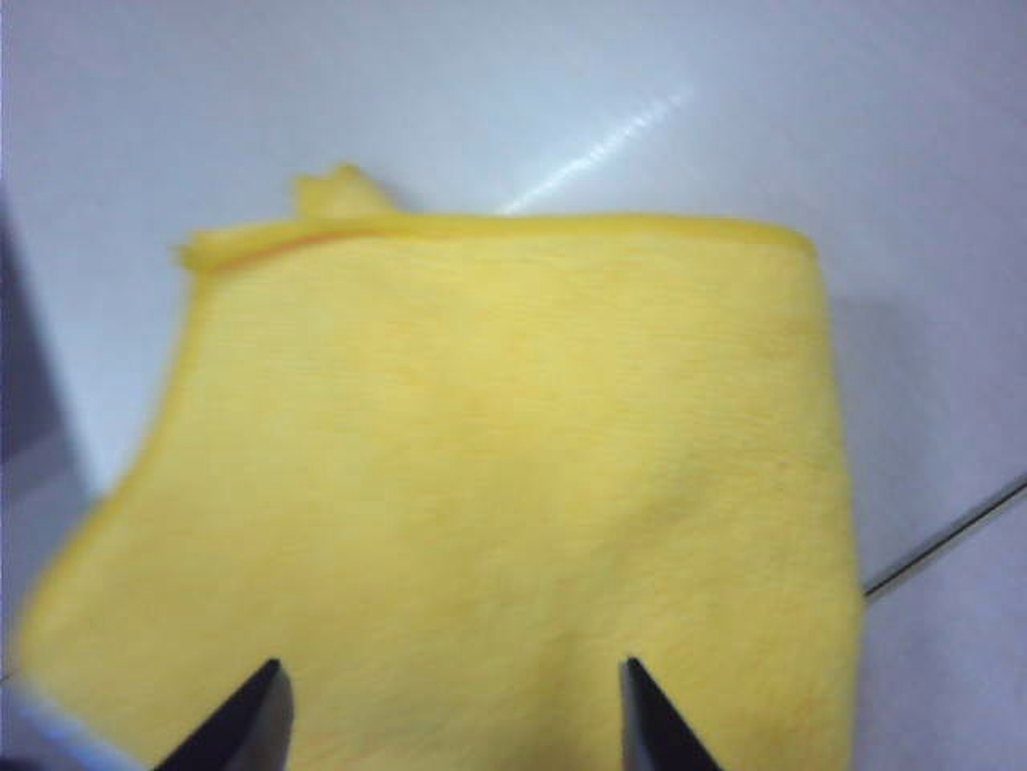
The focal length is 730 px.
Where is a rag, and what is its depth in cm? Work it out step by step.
Position in the image: (498, 498)
Edge pixels: (130, 469), (846, 469)
Size in the image = 846 − 130 = 716 px
Actual size ≈ 16.9 cm
Distance = focal length × actual size ÷ size in the image = 730 × 16.9 ÷ 716 = 17.2 cm
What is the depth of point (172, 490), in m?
0.180
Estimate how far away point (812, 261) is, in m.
0.168
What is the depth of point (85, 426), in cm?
19.3
